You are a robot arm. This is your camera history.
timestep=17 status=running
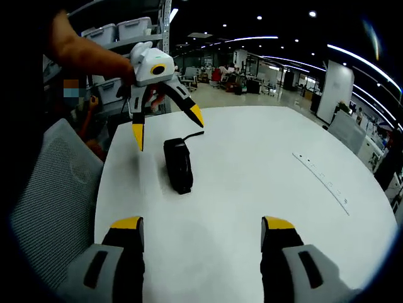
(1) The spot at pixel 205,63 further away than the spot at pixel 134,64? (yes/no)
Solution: yes
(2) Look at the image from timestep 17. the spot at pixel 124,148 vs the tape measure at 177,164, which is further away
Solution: spot at pixel 124,148
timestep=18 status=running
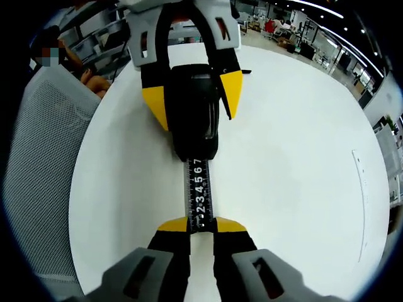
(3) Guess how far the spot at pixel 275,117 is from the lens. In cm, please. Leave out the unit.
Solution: 18.4
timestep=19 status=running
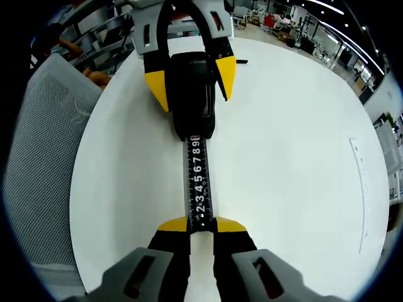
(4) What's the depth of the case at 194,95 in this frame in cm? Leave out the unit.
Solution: 11.0
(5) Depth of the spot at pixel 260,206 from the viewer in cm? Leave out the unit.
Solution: 12.8
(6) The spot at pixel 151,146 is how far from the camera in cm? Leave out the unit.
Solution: 15.7
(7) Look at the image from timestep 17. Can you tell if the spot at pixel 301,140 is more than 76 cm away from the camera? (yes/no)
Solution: no
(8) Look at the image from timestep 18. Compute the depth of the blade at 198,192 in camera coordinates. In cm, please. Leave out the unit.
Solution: 12.6
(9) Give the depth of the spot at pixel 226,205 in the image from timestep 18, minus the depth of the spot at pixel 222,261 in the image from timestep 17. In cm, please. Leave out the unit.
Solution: -2.6
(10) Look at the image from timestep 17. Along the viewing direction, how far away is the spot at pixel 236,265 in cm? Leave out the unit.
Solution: 14.9
